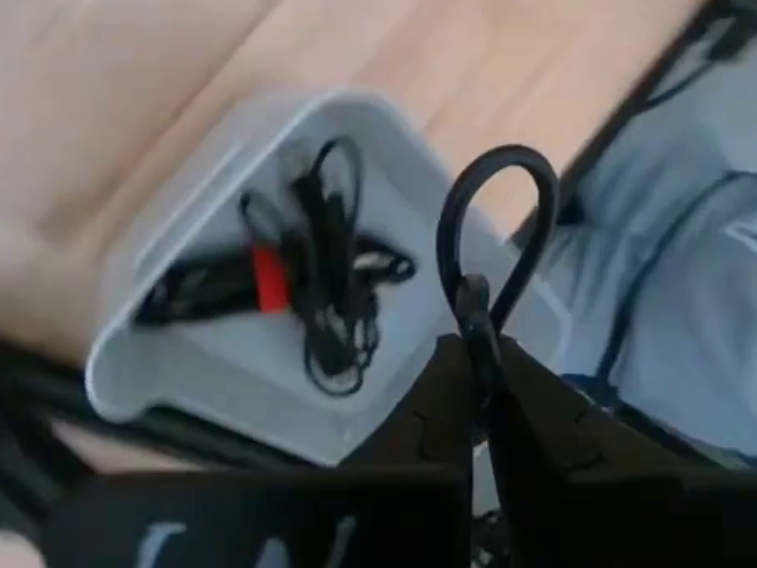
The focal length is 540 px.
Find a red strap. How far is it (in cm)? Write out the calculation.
Location: (272, 292)
Opposite edges: (264, 246), (275, 311)
Size in pixels = sqrt((275 - 264)^2 + (311 - 246)^2) = 66 px
True size: about 3.2 cm
Depth = focal length * true size / size in pixels = 540 * 3.2 / 66 = 26.2 cm
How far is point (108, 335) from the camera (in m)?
0.172
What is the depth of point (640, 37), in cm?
37.9
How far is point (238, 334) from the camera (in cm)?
27.8
